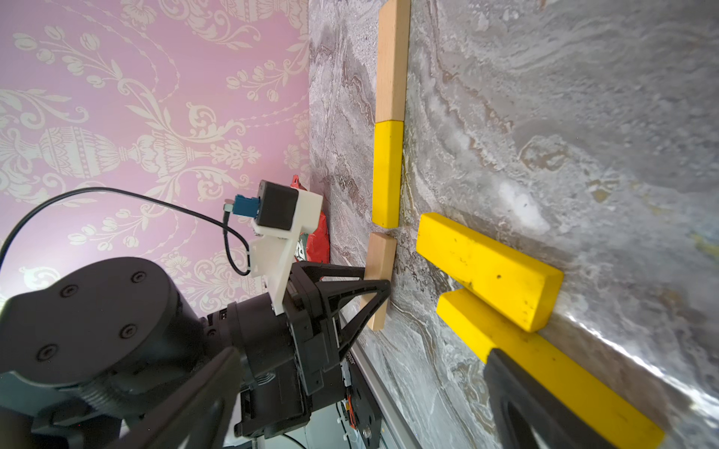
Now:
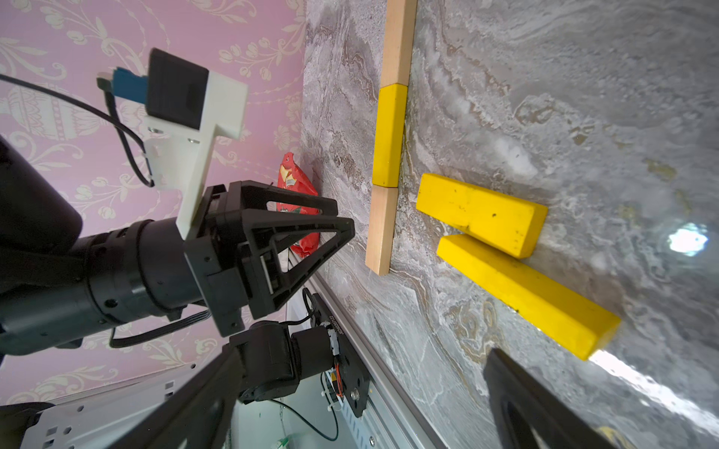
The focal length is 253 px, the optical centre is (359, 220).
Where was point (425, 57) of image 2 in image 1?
[421, 83]
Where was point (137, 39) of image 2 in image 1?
[149, 76]
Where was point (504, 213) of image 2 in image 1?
[510, 276]
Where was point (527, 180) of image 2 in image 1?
[538, 236]
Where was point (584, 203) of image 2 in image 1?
[609, 275]
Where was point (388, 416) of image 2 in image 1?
out of view
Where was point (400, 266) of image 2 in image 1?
[405, 306]
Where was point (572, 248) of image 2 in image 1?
[596, 328]
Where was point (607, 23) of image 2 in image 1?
[630, 53]
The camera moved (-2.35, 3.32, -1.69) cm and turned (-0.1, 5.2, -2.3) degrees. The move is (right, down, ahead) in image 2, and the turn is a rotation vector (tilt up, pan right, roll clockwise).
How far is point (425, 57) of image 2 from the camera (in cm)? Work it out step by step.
Match in image 1: (421, 83)
Lens distortion: small, but non-square pixels can throw off triangulation
Depth ≈ 22.2 cm
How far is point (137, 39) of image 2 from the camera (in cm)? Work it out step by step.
Match in image 1: (149, 76)
Lens distortion: small, but non-square pixels can throw off triangulation
Depth ≈ 43.0 cm
